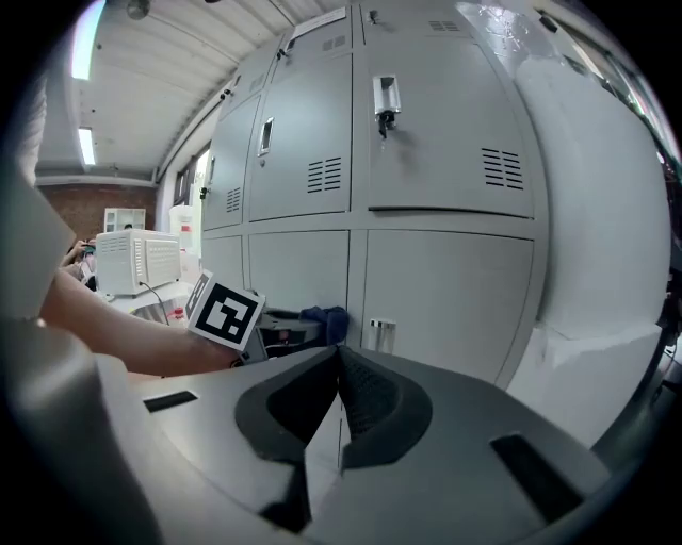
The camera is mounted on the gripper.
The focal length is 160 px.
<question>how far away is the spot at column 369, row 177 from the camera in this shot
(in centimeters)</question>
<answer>23 cm</answer>
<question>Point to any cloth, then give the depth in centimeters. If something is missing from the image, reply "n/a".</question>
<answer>column 327, row 320, 26 cm</answer>
